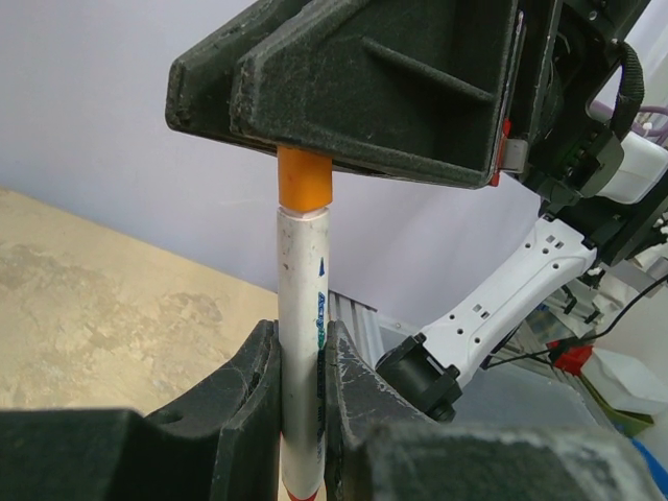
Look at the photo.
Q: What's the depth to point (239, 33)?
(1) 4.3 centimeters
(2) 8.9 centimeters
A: (2) 8.9 centimeters
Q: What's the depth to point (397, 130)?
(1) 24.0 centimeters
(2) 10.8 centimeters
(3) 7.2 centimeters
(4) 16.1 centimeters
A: (2) 10.8 centimeters
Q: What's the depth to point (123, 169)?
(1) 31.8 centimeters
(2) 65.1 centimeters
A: (2) 65.1 centimeters
